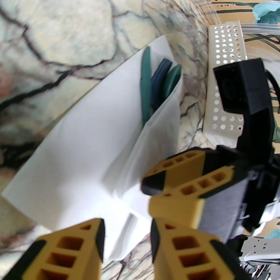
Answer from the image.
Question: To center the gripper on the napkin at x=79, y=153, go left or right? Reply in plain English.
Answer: From the hand's current position, the napkin at x=79, y=153 is to the left.

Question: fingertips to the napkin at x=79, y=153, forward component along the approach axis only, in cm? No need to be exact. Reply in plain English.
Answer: Along the gripper's pointing direction, the napkin at x=79, y=153 lies ahead of the fingertips by 3 centimeters.

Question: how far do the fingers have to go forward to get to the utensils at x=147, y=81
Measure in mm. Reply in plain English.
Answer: The approach depth from the fingertips to the utensils at x=147, y=81 is about 97 millimeters.

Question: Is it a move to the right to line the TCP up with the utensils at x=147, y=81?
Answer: Yes.

